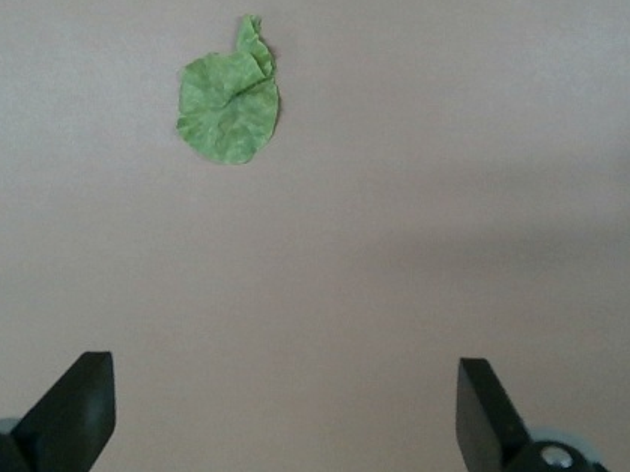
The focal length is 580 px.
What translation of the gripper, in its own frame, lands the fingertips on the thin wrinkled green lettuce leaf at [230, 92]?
8.3 cm left / 9.8 cm up / 43.0 cm forward

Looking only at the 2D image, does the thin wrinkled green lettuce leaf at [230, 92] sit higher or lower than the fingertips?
Higher

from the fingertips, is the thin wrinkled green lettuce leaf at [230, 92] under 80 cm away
Yep

